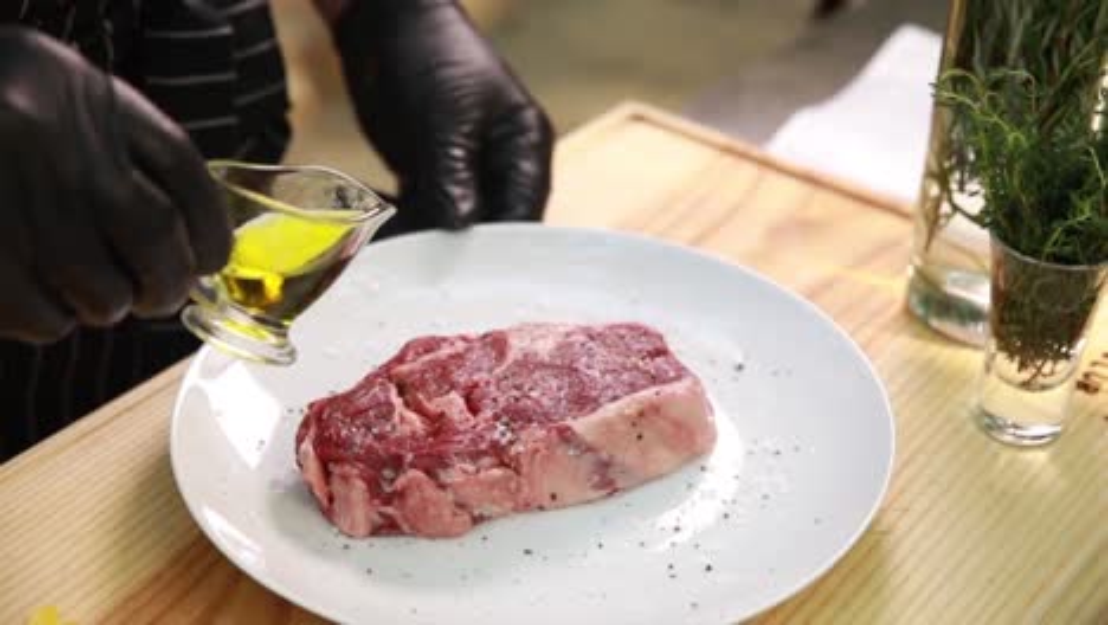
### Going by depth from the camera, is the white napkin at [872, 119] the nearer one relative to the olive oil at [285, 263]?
no

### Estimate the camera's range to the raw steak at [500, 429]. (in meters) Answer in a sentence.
The depth at the raw steak at [500, 429] is 0.766 m.

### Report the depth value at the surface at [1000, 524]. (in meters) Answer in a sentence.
The surface at [1000, 524] sits 0.786 m from the camera.

